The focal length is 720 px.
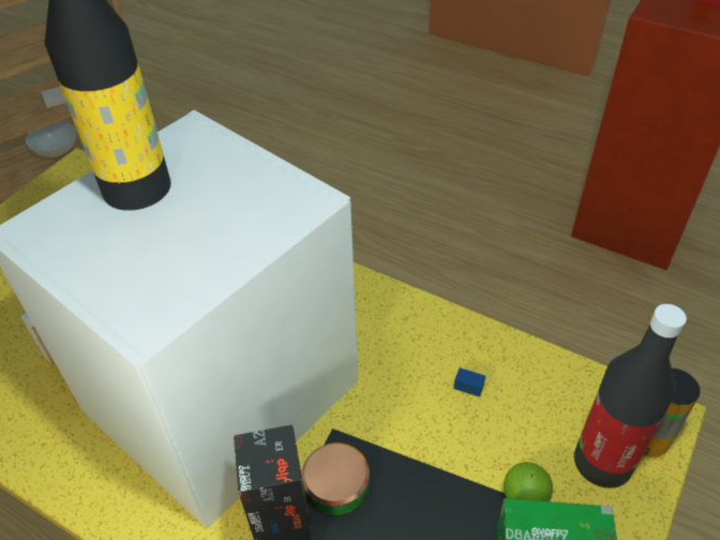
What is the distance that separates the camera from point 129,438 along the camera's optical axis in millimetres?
890

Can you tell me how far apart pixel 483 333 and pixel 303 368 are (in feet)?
1.073

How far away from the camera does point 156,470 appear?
2.921 ft

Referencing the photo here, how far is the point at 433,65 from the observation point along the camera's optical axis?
2.727 metres

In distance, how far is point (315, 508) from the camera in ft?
2.959

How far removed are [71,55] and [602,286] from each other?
1.617 metres

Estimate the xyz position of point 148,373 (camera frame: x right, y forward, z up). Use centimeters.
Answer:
(-19.2, 65.7, -9.4)

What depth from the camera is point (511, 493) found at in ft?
2.864

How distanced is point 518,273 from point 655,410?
4.025ft

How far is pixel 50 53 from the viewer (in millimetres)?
656

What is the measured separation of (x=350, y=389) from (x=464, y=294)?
0.974m

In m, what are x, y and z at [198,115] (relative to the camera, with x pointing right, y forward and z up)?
(-0.201, 0.901, 0.193)

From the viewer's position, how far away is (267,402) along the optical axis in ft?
2.814

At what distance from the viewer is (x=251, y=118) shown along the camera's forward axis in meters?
2.525

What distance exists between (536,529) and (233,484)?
1.196ft

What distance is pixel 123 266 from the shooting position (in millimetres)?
728

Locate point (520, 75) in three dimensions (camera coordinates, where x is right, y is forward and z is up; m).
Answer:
(0.593, 2.668, 0.720)

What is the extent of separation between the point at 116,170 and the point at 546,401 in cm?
64.2
